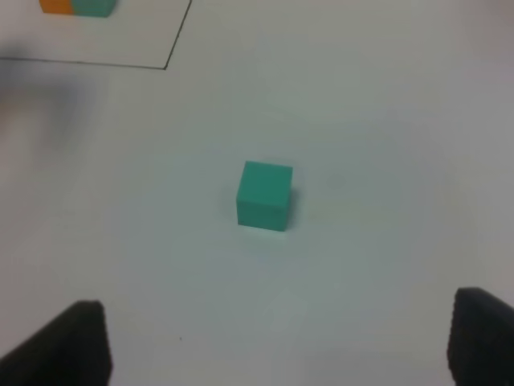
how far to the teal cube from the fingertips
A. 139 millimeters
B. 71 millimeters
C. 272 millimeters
C.
